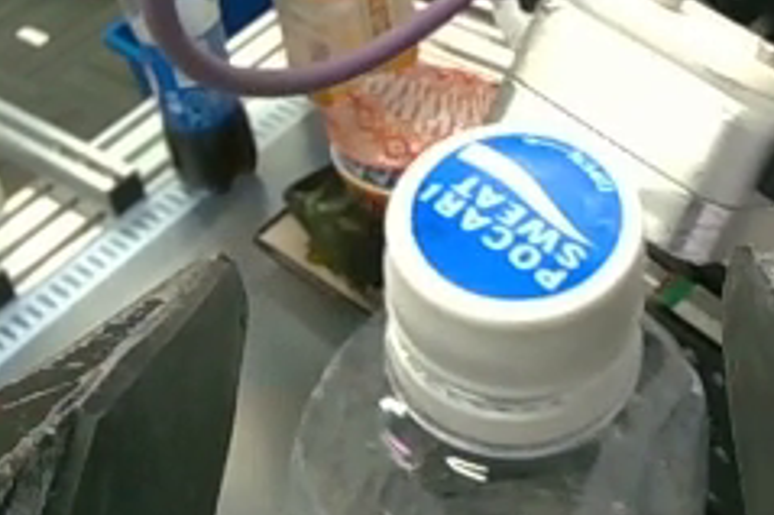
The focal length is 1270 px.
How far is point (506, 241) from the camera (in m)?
0.142
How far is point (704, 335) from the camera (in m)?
0.223
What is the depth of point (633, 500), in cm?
16.8
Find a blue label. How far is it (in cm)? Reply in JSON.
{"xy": [519, 215], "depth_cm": 14.4}
